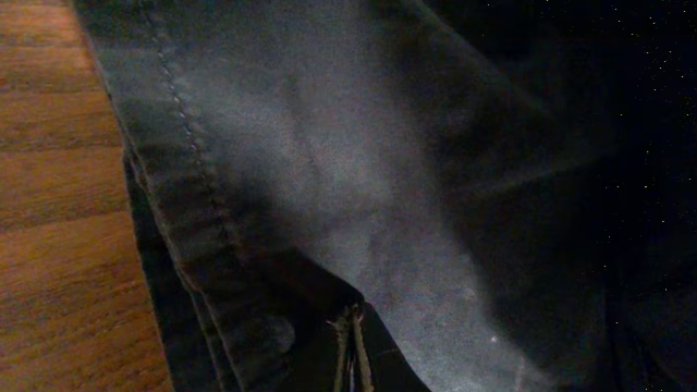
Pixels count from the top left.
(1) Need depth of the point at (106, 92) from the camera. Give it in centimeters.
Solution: Maybe 8.0 cm.
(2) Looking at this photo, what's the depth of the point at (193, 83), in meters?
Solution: Looks like 0.086 m.
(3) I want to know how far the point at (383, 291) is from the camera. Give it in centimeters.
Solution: Depth: 10.5 cm.
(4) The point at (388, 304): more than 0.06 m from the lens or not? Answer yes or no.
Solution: yes
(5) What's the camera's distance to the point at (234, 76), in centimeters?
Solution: Depth: 9.1 cm.
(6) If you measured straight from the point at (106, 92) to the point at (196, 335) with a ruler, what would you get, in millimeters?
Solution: They're about 60 mm apart.
